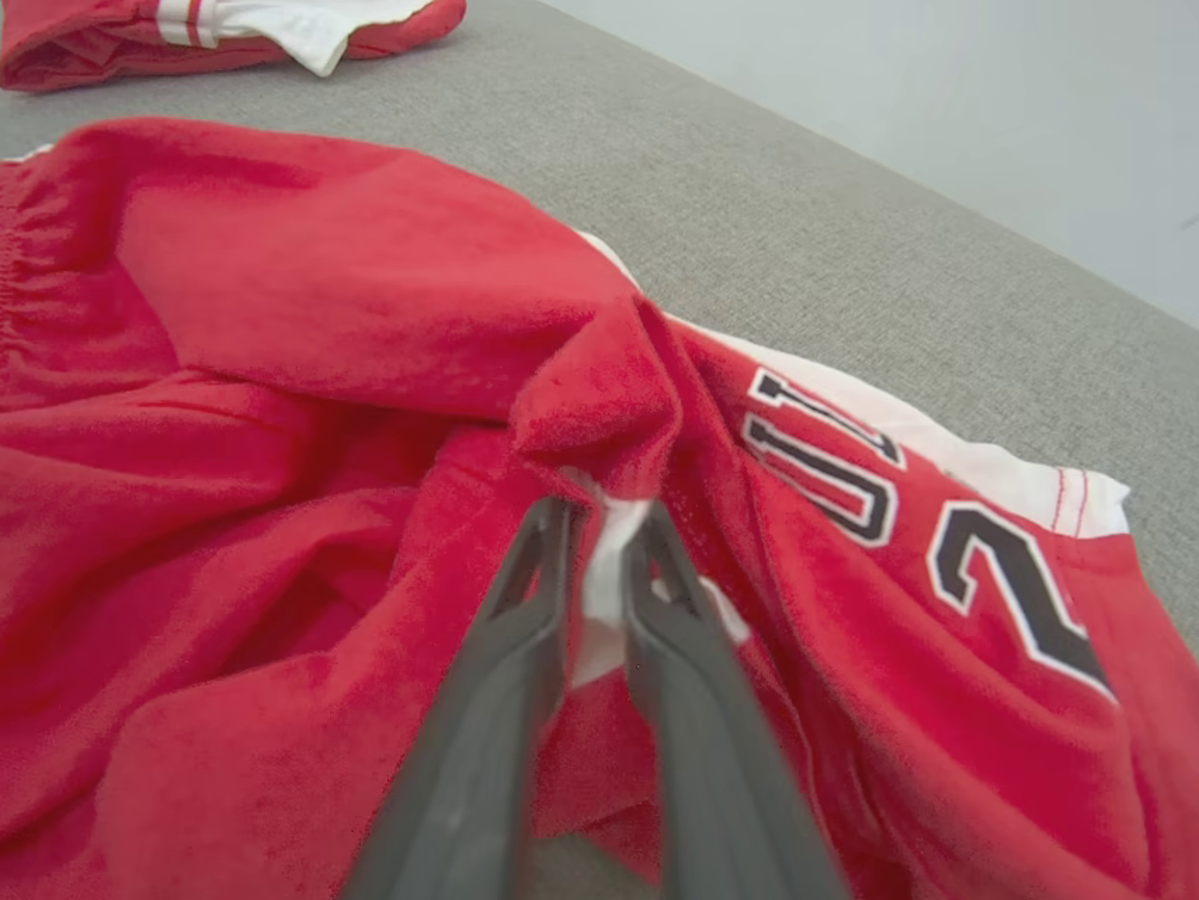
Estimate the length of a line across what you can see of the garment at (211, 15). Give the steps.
Real size ≈ 18.3 cm
Endpoints: (4, 15), (462, 15)
Size in the image = 462 - 4 = 458 px
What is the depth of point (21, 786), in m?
0.102
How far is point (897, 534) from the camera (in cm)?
11.4
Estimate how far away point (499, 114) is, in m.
0.276
